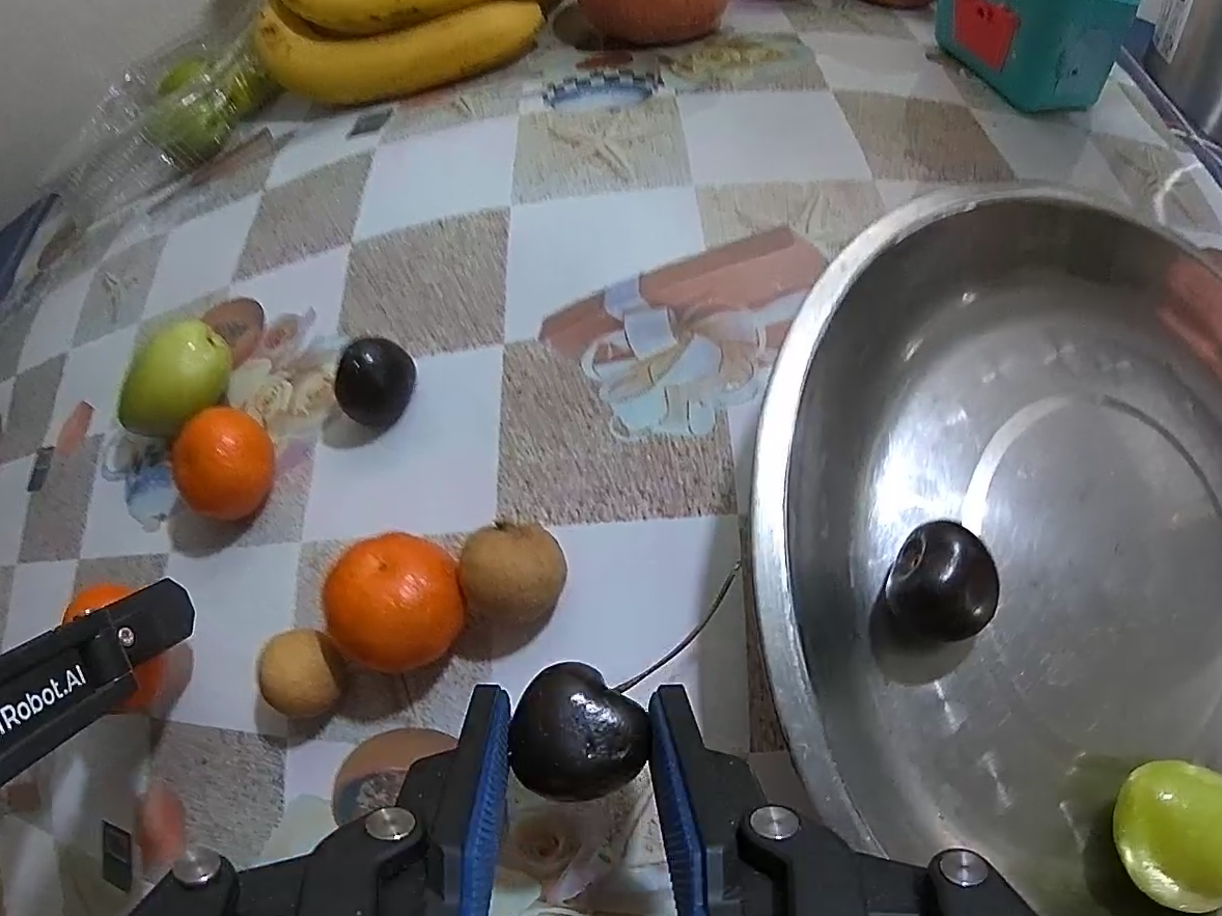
grip width for the dark fruit at (577, 738):
2.6 centimetres
sensor-to-green fruit at (179, 372) distance:
19.5 centimetres
dist the green fruit at (179, 372) to the steel bowl at (1032, 368):
29.0 centimetres
